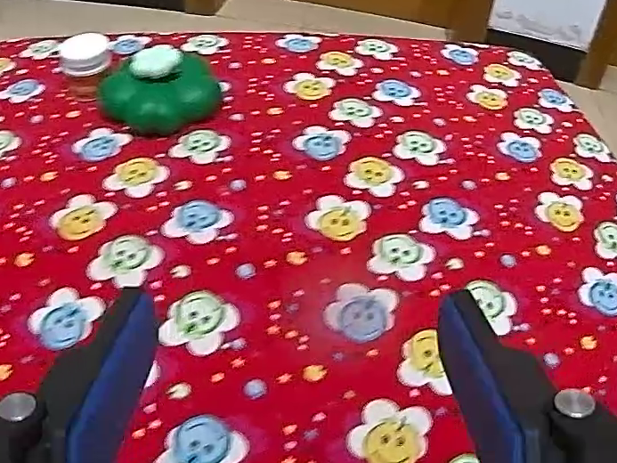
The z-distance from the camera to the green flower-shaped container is 39.3 cm.
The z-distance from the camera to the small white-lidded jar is 39.6 cm.
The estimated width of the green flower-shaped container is 8.7 cm.
